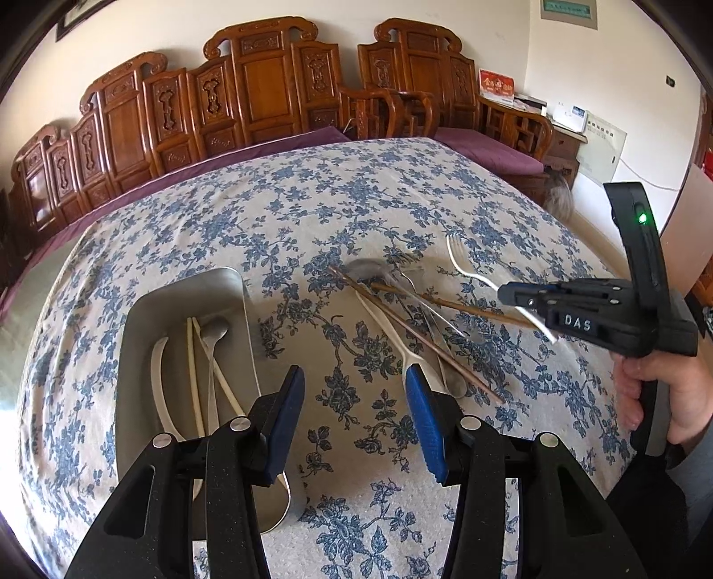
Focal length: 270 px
How far away does the spot at pixel column 434, row 238 sit from the point where this was shot? -> 33.6cm.
Estimate the real-world distance between the spot at pixel column 434, row 238 and the spot at pixel column 282, row 318. -> 21.3cm.
How far does the spot at pixel column 416, row 271 sit from the spot at pixel column 490, row 352? -> 12.0cm.
